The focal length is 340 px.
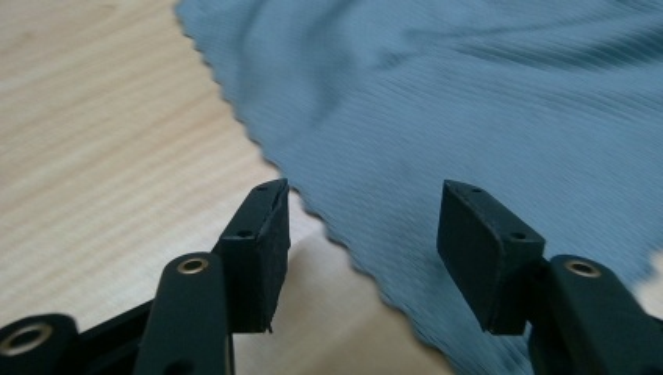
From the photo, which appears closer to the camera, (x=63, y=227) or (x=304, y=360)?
(x=304, y=360)

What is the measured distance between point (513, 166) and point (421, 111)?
4.2 centimetres

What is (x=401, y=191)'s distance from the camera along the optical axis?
0.404 ft

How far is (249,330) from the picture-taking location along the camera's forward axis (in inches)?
2.88

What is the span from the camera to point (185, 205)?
0.12m

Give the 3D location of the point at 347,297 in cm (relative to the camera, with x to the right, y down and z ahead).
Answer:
(0.6, 3.4, 10.5)

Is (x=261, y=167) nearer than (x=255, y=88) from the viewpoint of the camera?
Yes

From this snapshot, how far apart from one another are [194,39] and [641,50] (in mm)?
211

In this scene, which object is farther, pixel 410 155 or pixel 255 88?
pixel 255 88

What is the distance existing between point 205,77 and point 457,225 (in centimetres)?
13.0

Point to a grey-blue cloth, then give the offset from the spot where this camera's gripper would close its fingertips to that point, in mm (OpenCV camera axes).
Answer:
[487, 127], offset (53, -31, 24)

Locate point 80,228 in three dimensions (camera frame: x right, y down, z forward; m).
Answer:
(-0.089, 0.015, 0.119)

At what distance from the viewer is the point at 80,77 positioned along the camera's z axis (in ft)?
0.52

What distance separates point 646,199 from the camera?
0.12 m

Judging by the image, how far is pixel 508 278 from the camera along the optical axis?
6.7cm

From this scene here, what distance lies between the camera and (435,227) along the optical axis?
11.6 cm

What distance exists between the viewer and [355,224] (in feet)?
0.38

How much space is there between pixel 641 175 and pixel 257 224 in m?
0.14
